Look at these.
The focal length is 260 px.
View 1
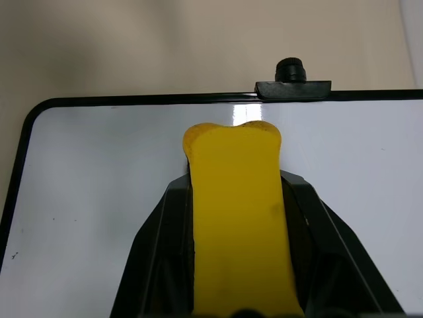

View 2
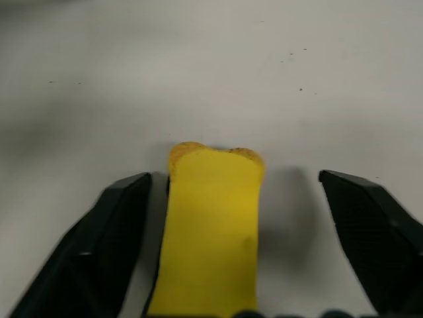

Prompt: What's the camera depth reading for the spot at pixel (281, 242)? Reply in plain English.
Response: Seen from the camera, the spot at pixel (281, 242) lies at a depth of 97 millimeters.

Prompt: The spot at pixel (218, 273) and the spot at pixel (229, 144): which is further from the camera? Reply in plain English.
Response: Of the spot at pixel (218, 273) and the spot at pixel (229, 144), the one farther from the camera is the spot at pixel (229, 144).

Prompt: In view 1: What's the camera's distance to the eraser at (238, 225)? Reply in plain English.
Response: Relative to the camera, the eraser at (238, 225) sits at a depth of 77 millimeters.

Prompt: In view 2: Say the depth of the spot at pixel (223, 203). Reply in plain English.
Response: The camera sees the spot at pixel (223, 203) at a depth of 89 millimeters.

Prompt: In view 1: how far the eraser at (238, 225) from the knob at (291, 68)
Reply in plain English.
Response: The knob at (291, 68) lies at a distance from the eraser at (238, 225) of about 77 millimeters.

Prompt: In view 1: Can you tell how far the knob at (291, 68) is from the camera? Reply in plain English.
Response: The depth of the knob at (291, 68) is 116 millimeters.

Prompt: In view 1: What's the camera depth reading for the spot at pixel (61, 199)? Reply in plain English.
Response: The z-distance from the camera to the spot at pixel (61, 199) is 109 millimeters.

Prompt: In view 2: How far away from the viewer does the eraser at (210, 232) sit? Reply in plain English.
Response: Along the camera's viewing axis, the eraser at (210, 232) is 84 millimeters out.

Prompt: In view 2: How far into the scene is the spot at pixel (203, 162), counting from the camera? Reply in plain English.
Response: The distance from the camera to the spot at pixel (203, 162) is 94 millimeters.

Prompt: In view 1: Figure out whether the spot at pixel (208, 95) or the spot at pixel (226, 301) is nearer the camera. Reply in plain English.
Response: Of the spot at pixel (226, 301) and the spot at pixel (208, 95), the shallower in depth is the spot at pixel (226, 301).

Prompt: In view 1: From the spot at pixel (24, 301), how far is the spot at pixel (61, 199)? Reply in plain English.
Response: Between the spot at pixel (24, 301) and the spot at pixel (61, 199), the distance is 40 millimeters.

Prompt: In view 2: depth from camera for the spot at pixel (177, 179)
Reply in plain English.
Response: The camera's distance to the spot at pixel (177, 179) comes out to 92 millimeters.

